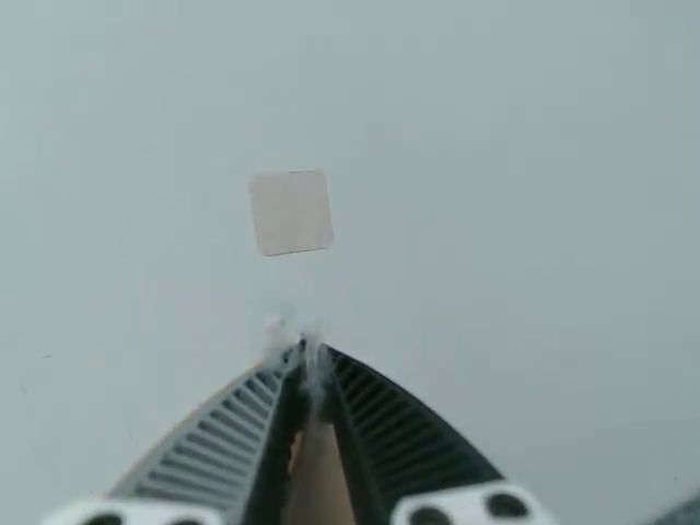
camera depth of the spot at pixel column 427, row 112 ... 37.9 cm
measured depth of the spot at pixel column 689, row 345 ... 48.7 cm
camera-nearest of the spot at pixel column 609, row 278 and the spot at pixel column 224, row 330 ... the spot at pixel column 224, row 330
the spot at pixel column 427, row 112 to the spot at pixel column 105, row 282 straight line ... 25.8 cm
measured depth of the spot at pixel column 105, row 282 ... 31.3 cm
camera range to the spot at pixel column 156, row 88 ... 32.1 cm
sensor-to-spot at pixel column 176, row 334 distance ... 32.7 cm
